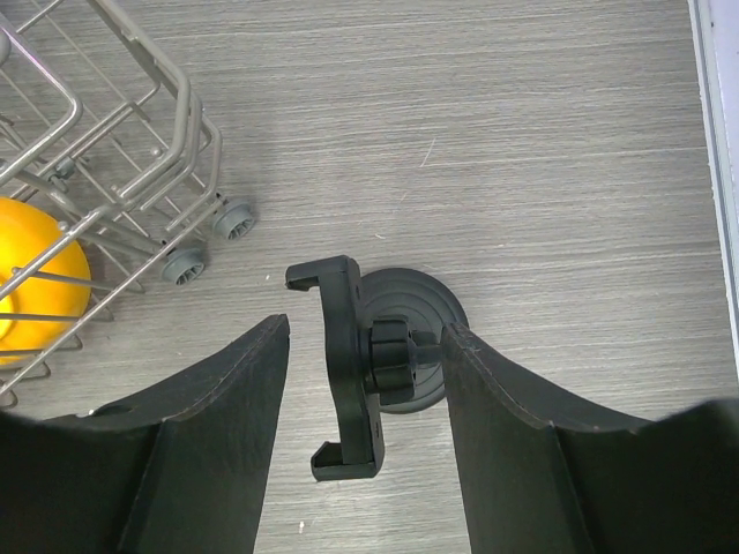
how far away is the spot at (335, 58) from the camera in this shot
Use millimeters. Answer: 379 millimeters
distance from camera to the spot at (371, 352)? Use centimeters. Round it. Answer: 16 centimeters
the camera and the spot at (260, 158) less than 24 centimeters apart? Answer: no
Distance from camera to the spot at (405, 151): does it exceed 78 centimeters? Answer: no
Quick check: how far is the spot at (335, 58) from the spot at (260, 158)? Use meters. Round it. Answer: 0.11 meters
